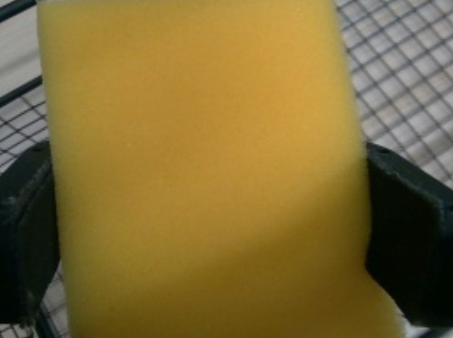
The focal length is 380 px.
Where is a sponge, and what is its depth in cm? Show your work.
Location: (210, 175)
Endpoints: (56, 188), (363, 158)
Size in the image = sqrt((363 - 56)**2 + (188 - 158)**2) = 308 px
Real size ~ 6.5 cm
Distance = focal length * real size / size in the image = 380 * 6.5 / 308 = 8.0 cm
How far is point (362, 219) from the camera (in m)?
0.081
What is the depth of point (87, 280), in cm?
7.6
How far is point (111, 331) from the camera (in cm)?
7.5
